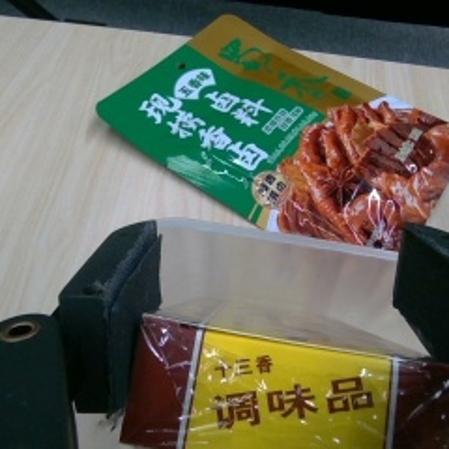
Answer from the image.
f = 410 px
Q1. How far does the snack bag at (318, 156) extend at its longest? (Unit: cm) Tell me briefly.
A1. around 22.7 centimetres

Q2. What's the z-distance of the snack bag at (318, 156) from the camera? (Unit: cm) Tell me briefly.
A2. The camera is 27.5 centimetres from the snack bag at (318, 156).

